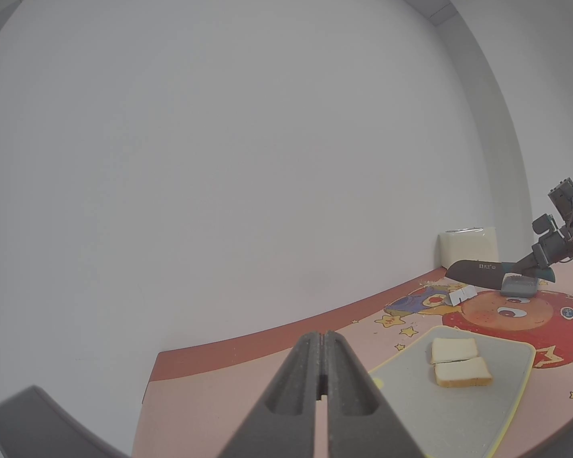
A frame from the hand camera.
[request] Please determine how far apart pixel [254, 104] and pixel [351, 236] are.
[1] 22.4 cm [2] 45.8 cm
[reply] [2] 45.8 cm
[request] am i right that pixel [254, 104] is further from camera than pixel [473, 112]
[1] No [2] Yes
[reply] [1] No
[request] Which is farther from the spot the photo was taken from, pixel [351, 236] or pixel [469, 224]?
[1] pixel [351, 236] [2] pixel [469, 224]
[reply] [2] pixel [469, 224]
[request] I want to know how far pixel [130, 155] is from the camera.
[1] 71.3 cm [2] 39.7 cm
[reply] [2] 39.7 cm
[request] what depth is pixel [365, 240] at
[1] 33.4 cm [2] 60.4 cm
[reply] [2] 60.4 cm
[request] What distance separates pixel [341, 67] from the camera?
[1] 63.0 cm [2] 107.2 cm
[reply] [1] 63.0 cm
